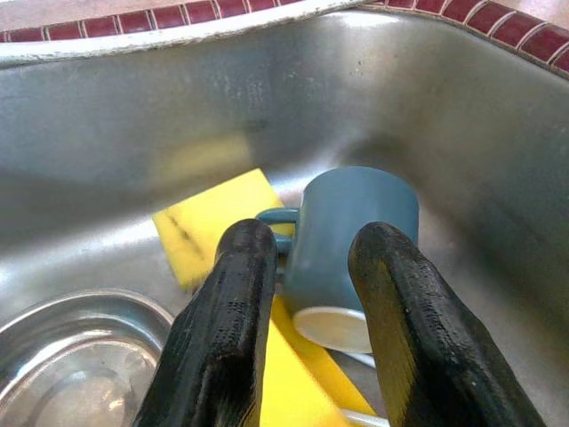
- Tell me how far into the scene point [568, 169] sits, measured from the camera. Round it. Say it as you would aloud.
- Seventeen centimetres
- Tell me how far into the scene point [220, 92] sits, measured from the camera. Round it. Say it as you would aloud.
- Twenty-three centimetres
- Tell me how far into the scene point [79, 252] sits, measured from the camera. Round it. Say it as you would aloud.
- Twenty-six centimetres
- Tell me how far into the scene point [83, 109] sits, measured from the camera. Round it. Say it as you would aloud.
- Twenty centimetres
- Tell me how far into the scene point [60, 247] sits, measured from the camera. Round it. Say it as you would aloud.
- Twenty-five centimetres
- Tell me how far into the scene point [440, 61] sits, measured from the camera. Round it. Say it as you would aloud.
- Twenty-two centimetres
